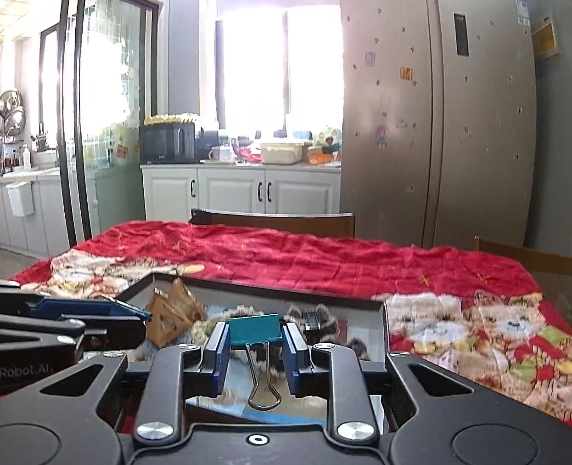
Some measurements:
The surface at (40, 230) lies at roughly 2.4 metres from the camera.
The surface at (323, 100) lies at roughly 2.2 metres from the camera.
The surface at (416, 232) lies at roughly 1.5 metres from the camera.
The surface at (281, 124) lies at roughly 2.3 metres from the camera.
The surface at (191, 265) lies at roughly 0.6 metres from the camera.
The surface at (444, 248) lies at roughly 0.7 metres from the camera.
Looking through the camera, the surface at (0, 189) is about 2.5 metres away.
